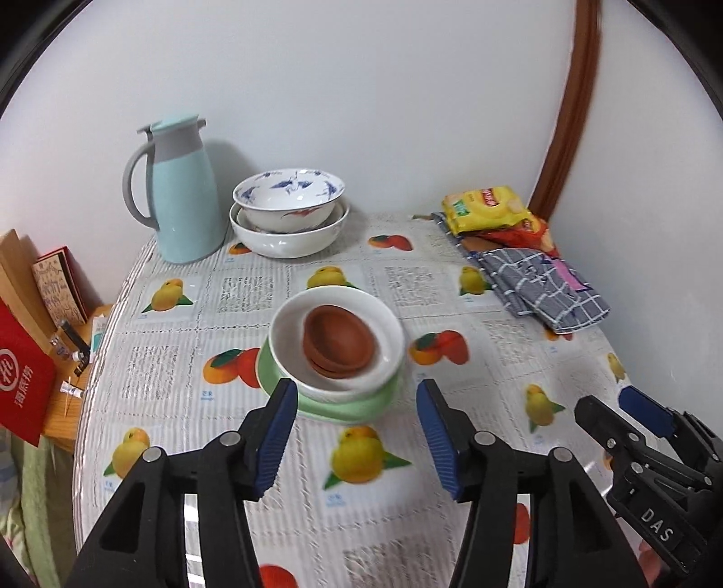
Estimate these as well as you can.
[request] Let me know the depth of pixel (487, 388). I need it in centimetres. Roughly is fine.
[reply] 31
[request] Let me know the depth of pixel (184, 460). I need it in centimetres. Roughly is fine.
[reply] 7
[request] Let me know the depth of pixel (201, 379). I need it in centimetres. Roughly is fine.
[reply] 27
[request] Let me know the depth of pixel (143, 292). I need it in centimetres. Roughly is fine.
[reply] 34
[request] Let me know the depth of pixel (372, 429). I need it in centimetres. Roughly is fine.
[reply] 26
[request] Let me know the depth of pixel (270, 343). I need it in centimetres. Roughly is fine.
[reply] 23
